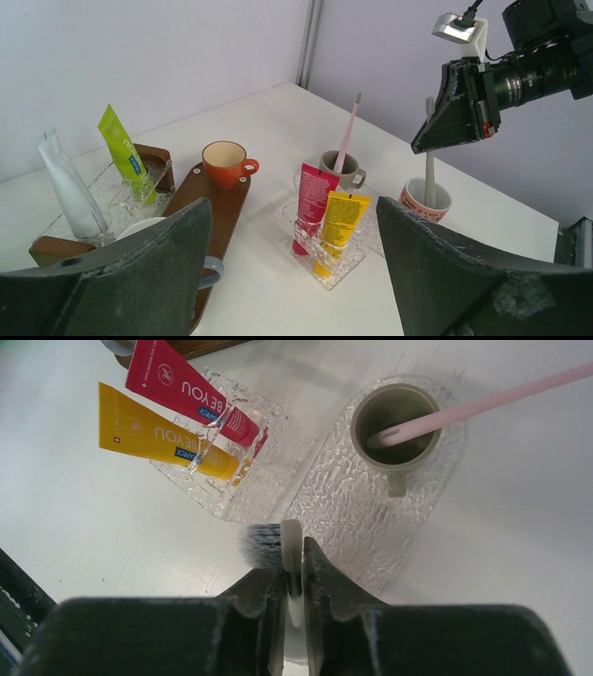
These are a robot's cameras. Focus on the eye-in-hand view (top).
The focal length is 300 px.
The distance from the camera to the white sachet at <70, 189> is 30.6 centimetres.
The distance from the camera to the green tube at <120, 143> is 36.3 centimetres.
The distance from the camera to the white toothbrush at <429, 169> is 42.3 centimetres.
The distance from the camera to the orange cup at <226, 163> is 45.9 centimetres.
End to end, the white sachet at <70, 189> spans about 11.6 centimetres.
